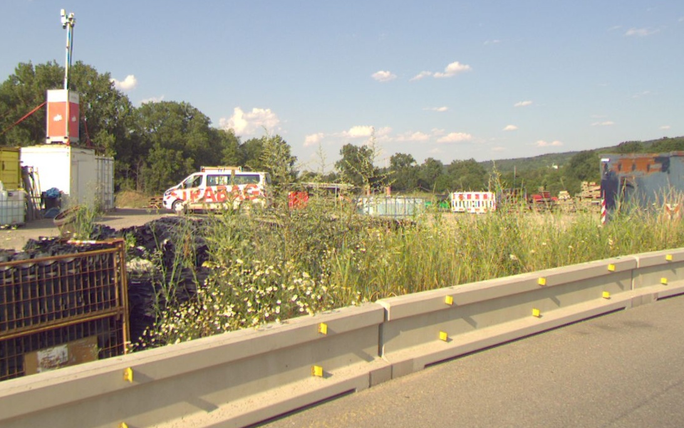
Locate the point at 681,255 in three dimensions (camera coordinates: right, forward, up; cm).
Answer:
(385, 791, -43)

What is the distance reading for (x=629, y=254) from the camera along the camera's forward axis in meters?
7.12

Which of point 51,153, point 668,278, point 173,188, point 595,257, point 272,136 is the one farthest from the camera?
point 173,188

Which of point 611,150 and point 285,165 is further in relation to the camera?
point 611,150

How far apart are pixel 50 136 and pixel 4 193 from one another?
742 cm

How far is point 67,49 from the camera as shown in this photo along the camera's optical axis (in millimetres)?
24818

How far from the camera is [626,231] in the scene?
27.3 ft

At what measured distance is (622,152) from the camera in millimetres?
18339

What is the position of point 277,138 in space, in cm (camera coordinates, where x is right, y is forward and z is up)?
(-55, 524, 62)

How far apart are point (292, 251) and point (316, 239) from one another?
916 mm

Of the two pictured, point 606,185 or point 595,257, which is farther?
point 606,185

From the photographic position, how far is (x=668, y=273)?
7.74 metres

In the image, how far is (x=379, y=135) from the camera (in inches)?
197

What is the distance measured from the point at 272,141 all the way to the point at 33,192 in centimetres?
1861

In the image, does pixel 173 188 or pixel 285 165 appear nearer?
pixel 285 165

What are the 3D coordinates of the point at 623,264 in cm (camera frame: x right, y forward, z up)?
(279, 685, -47)

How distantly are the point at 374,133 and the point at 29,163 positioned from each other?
23191 mm

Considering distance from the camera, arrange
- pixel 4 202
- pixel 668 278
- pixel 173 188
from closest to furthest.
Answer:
pixel 668 278 < pixel 4 202 < pixel 173 188

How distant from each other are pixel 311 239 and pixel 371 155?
34.1 inches

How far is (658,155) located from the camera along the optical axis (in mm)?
17230

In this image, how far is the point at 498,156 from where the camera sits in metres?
8.61

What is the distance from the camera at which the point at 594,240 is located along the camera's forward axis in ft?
25.7

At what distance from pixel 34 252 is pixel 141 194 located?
36.8m
